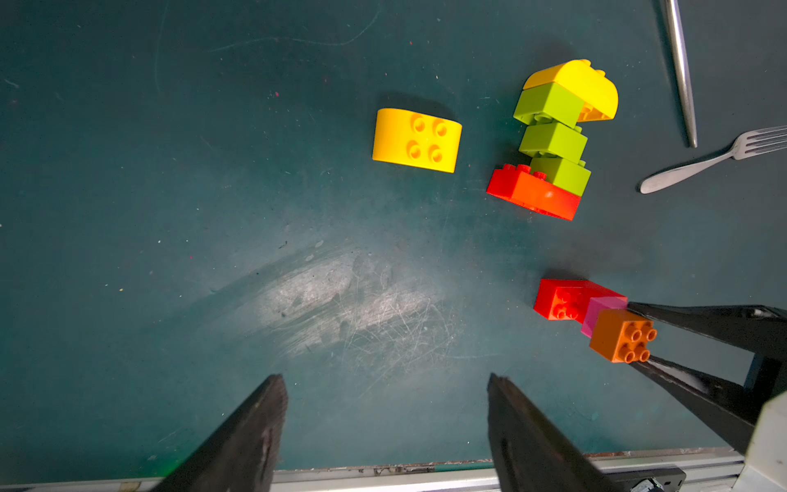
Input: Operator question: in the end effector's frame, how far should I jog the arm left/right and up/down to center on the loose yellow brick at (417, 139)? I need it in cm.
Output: right 1.9 centimetres, up 6.0 centimetres
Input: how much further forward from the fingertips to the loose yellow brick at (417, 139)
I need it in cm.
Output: 12.9 centimetres
